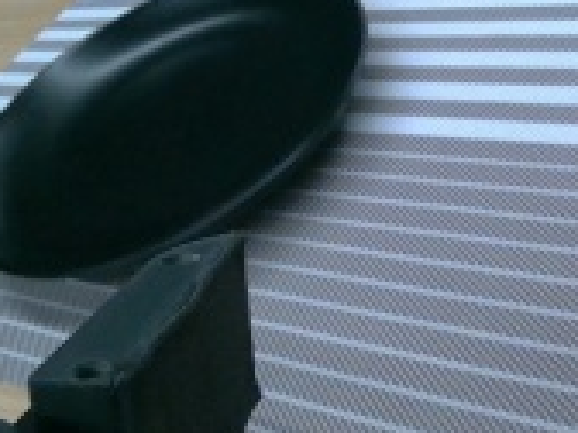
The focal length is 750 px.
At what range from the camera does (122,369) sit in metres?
0.070

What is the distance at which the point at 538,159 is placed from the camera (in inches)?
10.97

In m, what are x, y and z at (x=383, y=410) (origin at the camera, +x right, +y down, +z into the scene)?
(0.031, 0.063, 0.240)

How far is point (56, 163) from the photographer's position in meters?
0.417

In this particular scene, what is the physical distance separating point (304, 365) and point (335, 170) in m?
0.096

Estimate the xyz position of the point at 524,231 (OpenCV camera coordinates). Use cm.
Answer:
(8.5, 0.5, 25.9)

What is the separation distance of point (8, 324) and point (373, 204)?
0.171m

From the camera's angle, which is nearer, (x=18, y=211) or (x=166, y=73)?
(x=18, y=211)

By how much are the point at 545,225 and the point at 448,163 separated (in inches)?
2.22

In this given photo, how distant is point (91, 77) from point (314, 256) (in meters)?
0.208

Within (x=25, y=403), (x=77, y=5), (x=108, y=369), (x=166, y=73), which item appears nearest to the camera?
(x=108, y=369)

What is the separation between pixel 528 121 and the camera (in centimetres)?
29.5

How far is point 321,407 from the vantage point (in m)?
0.251

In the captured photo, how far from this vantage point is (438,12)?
1.232ft

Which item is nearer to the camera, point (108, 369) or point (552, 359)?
point (108, 369)

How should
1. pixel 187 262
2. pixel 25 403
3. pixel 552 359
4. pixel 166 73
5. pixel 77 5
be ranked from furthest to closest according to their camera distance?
pixel 77 5, pixel 166 73, pixel 25 403, pixel 552 359, pixel 187 262

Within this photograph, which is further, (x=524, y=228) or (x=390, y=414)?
(x=524, y=228)

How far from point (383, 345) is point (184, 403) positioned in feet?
0.602

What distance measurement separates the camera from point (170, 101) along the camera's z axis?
41.3 centimetres

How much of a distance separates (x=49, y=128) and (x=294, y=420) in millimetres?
245

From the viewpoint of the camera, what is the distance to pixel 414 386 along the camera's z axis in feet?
0.786

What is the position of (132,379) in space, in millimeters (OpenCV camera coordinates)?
(-13, 14, 70)

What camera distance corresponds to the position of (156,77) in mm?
433
